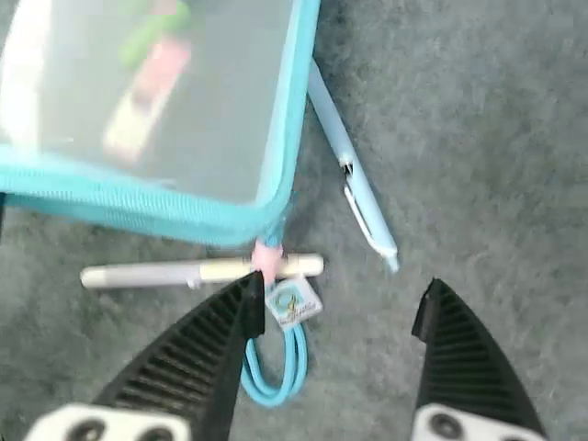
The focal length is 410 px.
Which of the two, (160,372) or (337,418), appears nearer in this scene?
(160,372)

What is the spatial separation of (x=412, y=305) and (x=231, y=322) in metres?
0.18

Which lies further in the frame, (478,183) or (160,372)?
(478,183)

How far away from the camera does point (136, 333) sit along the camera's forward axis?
0.26 meters

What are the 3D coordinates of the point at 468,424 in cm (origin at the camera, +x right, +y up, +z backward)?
(2.9, -3.6, -7.4)

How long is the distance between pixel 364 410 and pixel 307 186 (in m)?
0.15

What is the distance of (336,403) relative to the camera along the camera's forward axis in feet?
0.88

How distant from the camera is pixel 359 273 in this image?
10.12 inches

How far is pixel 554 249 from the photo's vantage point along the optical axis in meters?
0.26

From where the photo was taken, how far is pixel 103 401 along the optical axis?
3.05 inches

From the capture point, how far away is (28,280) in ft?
0.83

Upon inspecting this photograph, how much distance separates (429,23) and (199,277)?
19.9 cm

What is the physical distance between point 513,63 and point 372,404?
226mm

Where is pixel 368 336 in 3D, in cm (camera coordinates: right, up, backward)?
(4.2, -7.4, -26.4)

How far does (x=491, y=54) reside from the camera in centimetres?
24.1

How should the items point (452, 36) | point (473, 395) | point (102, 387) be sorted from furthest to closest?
point (102, 387)
point (452, 36)
point (473, 395)

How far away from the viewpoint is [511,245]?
0.844 feet
